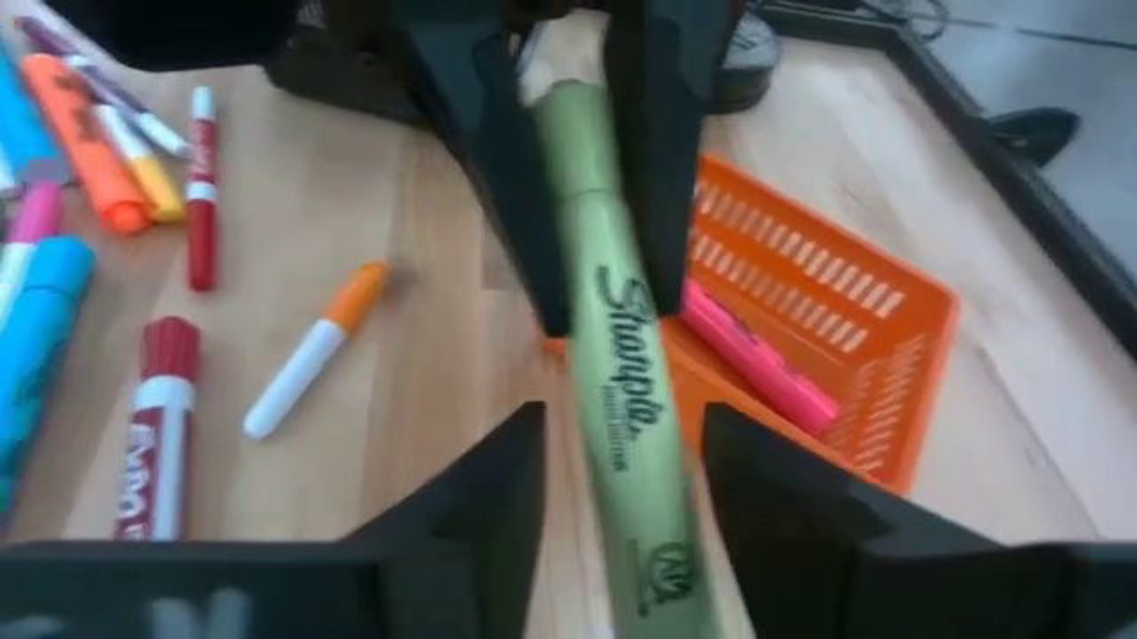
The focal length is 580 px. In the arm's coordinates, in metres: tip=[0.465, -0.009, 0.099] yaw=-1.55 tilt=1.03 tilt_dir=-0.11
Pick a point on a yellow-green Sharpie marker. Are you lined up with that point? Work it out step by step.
Yellow-green Sharpie marker: pixel (629, 418)
Spot straight below the gripper: (626, 419)
Offset right in the image ≈ -0.003 m
Offset up in the image ≈ -0.007 m
Image right, in the arm's axes = (cos(yaw), sin(yaw)) = (cos(-1.55), sin(-1.55)) = (0.021, -1.000)
Image up, in the arm's axes = (-sin(yaw), cos(yaw)) = (1.000, 0.021)
Move = offset right * image right + offset up * image up = -0.003 * (0.021, -1.000) + (-0.007) * (1.000, 0.021) = (-0.007, 0.003) m
Target = tip + move = (0.465, -0.009) + (-0.007, 0.003) = (0.458, -0.006) m
Length of the move = sqrt((-0.007)^2 + 0.003^2) = 0.008 m
Lined up (within 0.02 m)? 0.008 < 0.02, so yes
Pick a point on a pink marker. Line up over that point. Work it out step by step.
Pink marker: pixel (800, 400)
Spot straight below the gripper: (626, 419)
Offset right in the image ≈ 0.110 m
Offset up in the image ≈ 0.072 m
Image right, in the arm's axes = (cos(yaw), sin(yaw)) = (cos(-1.55), sin(-1.55)) = (0.021, -1.000)
Image up, in the arm's axes = (-sin(yaw), cos(yaw)) = (1.000, 0.021)
Move = offset right * image right + offset up * image up = 0.110 * (0.021, -1.000) + 0.072 * (1.000, 0.021) = (0.074, -0.108) m
Target = tip + move = (0.465, -0.009) + (0.074, -0.108) = (0.539, -0.117) m
Length of the move = sqrt(0.074^2 + (-0.108)^2) = 0.131 m
Already lined up (within 0.02 m)? 0.131 >= 0.02, so no
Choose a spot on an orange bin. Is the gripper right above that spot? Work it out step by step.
Orange bin: pixel (855, 316)
Spot straight below the gripper: (626, 419)
Offset right in the image ≈ 0.139 m
Offset up in the image ≈ 0.110 m
Image right, in the arm's axes = (cos(yaw), sin(yaw)) = (cos(-1.55), sin(-1.55)) = (0.021, -1.000)
Image up, in the arm's axes = (-sin(yaw), cos(yaw)) = (1.000, 0.021)
Move = offset right * image right + offset up * image up = 0.139 * (0.021, -1.000) + 0.110 * (1.000, 0.021) = (0.113, -0.137) m
Target = tip + move = (0.465, -0.009) + (0.113, -0.137) = (0.578, -0.146) m
Length of the move = sqrt(0.113^2 + (-0.137)^2) = 0.178 m
Lined up (within 0.02 m)? 0.178 >= 0.02, so no
